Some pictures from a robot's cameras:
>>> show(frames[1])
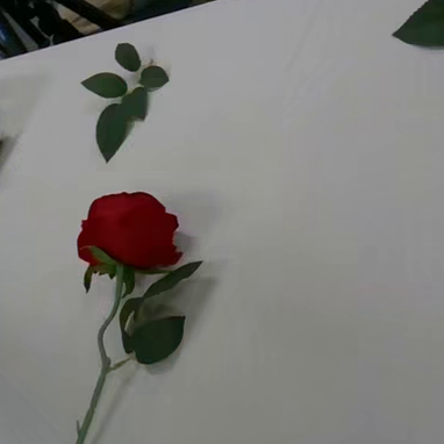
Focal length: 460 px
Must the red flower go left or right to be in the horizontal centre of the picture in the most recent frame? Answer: Right
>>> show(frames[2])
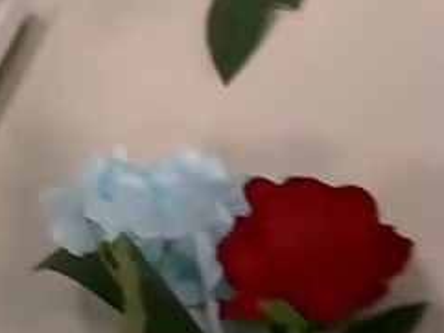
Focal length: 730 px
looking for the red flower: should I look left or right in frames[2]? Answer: Right
